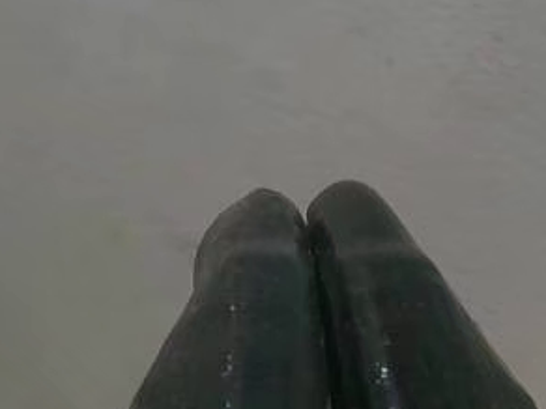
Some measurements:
> At what distance from the camera does the spot at x=477, y=353 appear? In cm, please.
6.8cm
> Which of the spot at x=358, y=131 and the spot at x=186, y=393 is the camera farther from?
the spot at x=358, y=131
> What is the distance between the camera and the spot at x=391, y=296? In cm, please.
7.1cm
> The spot at x=487, y=127 vs the spot at x=466, y=350: is the first one nearer the camera? Reply YES or NO.
NO
